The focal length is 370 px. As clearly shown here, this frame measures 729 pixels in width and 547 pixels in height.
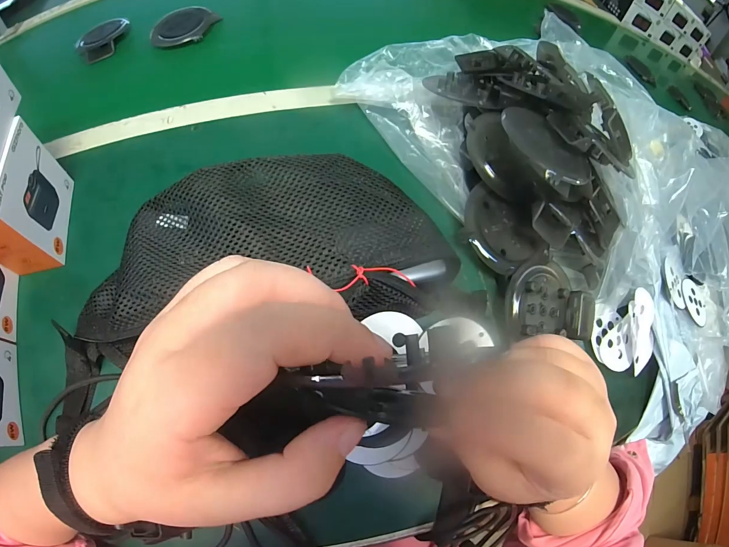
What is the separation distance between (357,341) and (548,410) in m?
0.068

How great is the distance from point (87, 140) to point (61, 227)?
115mm

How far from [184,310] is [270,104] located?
1.021 feet

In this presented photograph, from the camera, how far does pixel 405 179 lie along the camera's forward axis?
1.081 ft

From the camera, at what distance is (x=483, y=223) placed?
11.92 inches

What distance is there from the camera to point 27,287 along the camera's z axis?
237 millimetres

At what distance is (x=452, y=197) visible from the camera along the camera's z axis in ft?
1.070

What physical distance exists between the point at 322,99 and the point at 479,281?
23.9cm

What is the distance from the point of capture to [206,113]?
1.060ft

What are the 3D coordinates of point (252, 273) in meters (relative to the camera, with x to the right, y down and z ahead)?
(-0.031, 0.000, 0.099)

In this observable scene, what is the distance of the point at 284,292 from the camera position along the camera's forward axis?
100mm

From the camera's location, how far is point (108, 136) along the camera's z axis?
29.8 cm

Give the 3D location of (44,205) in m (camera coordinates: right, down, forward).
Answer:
(-0.271, -0.059, 0.221)

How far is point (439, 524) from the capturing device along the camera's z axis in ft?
0.758

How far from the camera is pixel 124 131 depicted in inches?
11.91

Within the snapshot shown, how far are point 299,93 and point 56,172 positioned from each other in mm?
263

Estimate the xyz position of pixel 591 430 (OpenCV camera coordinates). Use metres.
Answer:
(0.084, 0.055, 0.104)
